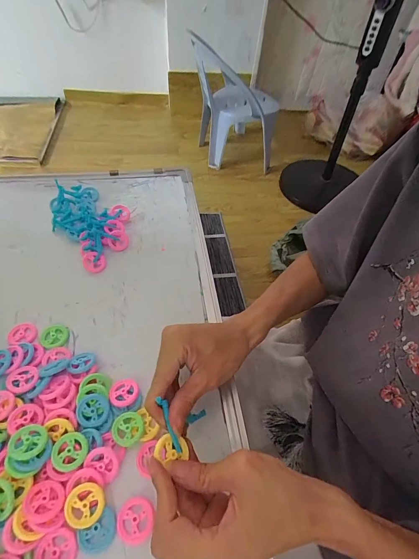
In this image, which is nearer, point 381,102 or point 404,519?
point 404,519

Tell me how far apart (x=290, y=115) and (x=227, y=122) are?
0.434m

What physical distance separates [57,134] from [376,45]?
140.7 centimetres

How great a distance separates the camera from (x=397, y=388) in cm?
25.2

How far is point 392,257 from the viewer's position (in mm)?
293

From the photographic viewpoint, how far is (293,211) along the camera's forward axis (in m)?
1.307

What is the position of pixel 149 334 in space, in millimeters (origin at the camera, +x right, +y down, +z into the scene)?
(-74, 67, 361)

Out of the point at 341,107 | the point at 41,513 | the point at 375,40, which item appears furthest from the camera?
the point at 341,107

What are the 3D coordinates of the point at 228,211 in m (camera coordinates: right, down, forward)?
(0.085, -0.299, 1.296)

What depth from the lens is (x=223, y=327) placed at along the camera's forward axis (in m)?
0.289

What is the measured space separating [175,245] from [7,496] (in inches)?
13.11

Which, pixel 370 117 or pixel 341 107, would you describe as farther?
pixel 341 107

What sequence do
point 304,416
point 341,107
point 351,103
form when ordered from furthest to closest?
point 341,107 > point 351,103 > point 304,416

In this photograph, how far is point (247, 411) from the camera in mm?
426

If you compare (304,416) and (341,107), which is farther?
(341,107)

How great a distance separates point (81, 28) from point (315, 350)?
1714 millimetres

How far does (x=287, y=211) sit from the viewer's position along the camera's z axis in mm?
1308

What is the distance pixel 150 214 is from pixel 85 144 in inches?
49.84

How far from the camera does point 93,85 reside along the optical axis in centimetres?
156.3

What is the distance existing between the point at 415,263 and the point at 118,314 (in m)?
0.322

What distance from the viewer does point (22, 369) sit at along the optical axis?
30.8 centimetres

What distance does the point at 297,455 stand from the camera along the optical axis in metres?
0.381

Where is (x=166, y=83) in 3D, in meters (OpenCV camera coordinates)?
(-0.246, -1.127, 1.702)
